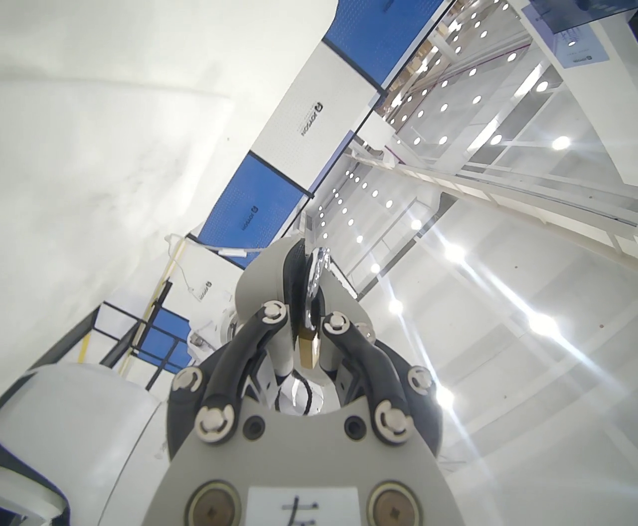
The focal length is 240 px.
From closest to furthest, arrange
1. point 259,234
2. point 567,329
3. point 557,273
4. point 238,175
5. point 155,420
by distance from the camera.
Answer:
point 155,420 → point 238,175 → point 259,234 → point 567,329 → point 557,273

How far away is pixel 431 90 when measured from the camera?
955.9 centimetres

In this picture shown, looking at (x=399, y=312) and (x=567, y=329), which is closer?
(x=567, y=329)

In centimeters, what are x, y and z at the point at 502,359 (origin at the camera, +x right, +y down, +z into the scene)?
(460.2, 234.1, 547.3)

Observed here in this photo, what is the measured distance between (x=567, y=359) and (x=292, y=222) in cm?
635.3

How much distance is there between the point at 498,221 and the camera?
645.3 centimetres

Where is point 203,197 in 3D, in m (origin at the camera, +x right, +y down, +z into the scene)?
(-0.220, -0.133, 0.482)

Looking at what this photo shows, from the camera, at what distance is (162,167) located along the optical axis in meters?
0.24

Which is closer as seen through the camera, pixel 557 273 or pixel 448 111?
pixel 557 273

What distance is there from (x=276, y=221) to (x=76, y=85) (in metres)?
3.19

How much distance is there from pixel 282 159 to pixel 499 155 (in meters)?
7.11

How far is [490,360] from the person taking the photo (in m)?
5.63

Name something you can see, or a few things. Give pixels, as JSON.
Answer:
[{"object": "brass lock", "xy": [309, 350]}]

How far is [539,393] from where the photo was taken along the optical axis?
4755 mm

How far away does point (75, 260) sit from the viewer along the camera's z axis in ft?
0.65

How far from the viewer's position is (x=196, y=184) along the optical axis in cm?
38.0

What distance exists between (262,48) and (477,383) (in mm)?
7580

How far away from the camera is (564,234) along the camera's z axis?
16.359ft
